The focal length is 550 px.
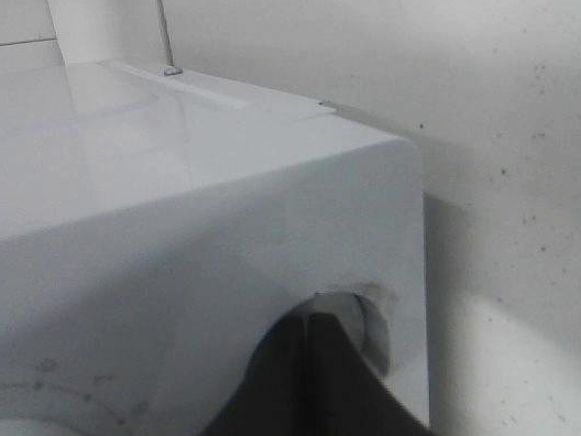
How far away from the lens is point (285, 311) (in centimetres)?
10.7

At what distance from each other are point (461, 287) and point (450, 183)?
0.088 feet

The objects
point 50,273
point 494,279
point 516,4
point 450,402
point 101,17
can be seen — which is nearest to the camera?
point 50,273

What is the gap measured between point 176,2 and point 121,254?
9.20 inches

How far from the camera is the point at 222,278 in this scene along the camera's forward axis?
9.9cm

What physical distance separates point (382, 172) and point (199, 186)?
0.037 meters

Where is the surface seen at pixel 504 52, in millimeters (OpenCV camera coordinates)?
(43, -33, 110)

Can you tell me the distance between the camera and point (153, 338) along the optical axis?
0.095 meters

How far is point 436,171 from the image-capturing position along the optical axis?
5.36 inches

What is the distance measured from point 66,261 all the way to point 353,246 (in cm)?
5.4

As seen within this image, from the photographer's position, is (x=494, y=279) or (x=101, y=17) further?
(x=101, y=17)

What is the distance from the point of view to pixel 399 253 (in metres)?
0.117

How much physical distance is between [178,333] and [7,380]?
27 mm

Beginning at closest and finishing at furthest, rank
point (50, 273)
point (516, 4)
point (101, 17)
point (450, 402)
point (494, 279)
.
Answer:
point (50, 273) → point (516, 4) → point (494, 279) → point (450, 402) → point (101, 17)

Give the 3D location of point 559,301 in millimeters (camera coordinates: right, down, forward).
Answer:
(54, 17, 112)

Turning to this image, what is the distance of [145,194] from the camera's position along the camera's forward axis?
93mm

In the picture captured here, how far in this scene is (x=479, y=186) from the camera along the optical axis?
0.125m

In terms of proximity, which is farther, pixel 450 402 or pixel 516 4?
pixel 450 402

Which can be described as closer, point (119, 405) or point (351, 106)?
point (119, 405)

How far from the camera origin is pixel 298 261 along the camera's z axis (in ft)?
0.346

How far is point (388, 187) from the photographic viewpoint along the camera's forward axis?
0.111 m

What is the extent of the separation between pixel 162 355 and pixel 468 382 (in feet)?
0.282

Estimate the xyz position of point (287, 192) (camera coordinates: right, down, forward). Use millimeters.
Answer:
(-1, -5, 101)
